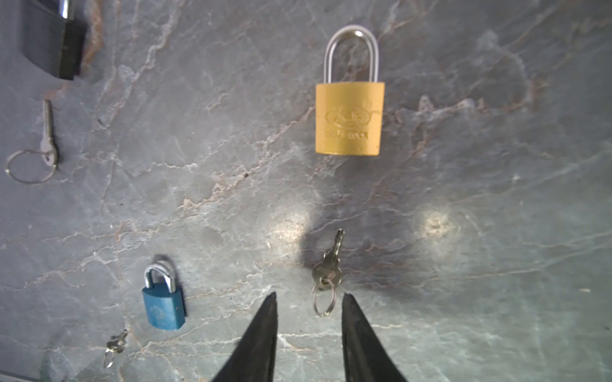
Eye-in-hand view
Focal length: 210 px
How wide is the gold padlock at pixel (349, 102) where the fingers would close on it?
Answer: 1.0 in
The small blue padlock at pixel (164, 307) width?
Answer: 1.0 in
Estimate the camera's range to the small blue padlock at pixel (164, 307).
Answer: 5.3 in
Now determine: the gold padlock at pixel (349, 102) or the key at pixel (326, 271), which is farther from the camera?
Answer: the key
how far is the small blue padlock at pixel (164, 307) from the gold padlock at pixel (349, 102) in real life
Answer: 6.2 in
